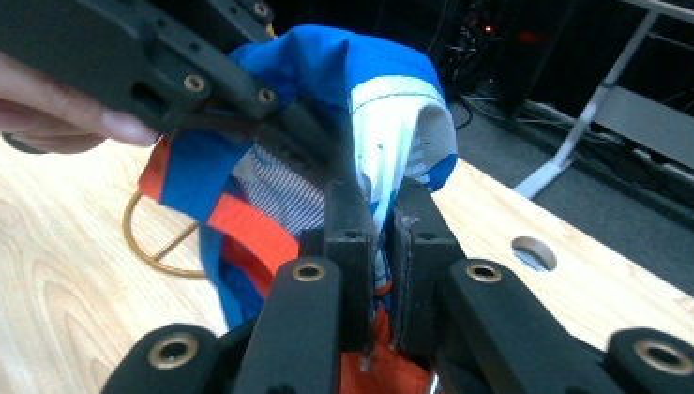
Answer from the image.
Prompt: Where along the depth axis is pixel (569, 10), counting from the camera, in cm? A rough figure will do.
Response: 140

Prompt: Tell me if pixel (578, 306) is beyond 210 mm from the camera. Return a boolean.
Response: true

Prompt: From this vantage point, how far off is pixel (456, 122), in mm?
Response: 1887

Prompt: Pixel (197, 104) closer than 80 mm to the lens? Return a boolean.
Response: false

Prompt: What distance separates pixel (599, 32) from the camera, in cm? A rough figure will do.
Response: 155

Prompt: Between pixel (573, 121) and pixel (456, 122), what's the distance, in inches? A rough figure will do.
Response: 22

